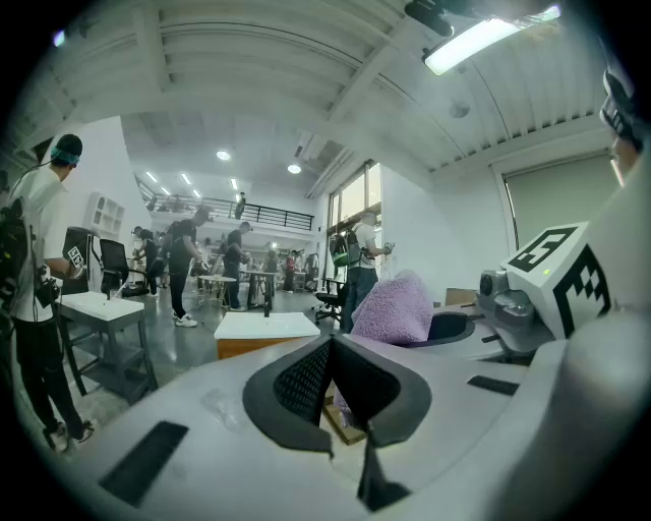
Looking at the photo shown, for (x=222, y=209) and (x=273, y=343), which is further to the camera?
(x=222, y=209)

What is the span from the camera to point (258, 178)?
543.9cm

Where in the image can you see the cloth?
(394, 307)

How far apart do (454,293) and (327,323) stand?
6.563 ft

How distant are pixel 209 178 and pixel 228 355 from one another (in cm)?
661.1

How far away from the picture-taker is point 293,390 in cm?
6.3

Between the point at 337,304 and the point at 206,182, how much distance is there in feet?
20.66

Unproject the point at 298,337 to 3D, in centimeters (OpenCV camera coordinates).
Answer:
(-17.1, 45.5, 82.7)

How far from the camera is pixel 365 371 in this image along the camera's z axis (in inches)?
2.74

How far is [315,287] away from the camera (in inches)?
222.54

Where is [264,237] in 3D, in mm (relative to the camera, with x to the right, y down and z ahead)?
(-2471, -846, 5748)

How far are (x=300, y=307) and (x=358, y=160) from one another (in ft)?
15.04

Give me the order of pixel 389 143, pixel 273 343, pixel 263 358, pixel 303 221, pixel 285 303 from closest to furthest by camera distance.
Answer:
pixel 263 358, pixel 273 343, pixel 389 143, pixel 285 303, pixel 303 221

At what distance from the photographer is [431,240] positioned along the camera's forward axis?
2.15 meters

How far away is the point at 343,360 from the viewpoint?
0.09 m

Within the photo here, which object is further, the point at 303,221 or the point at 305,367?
the point at 303,221

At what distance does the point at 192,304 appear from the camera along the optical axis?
2.24 m

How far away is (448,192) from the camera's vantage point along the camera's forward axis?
6.196 feet
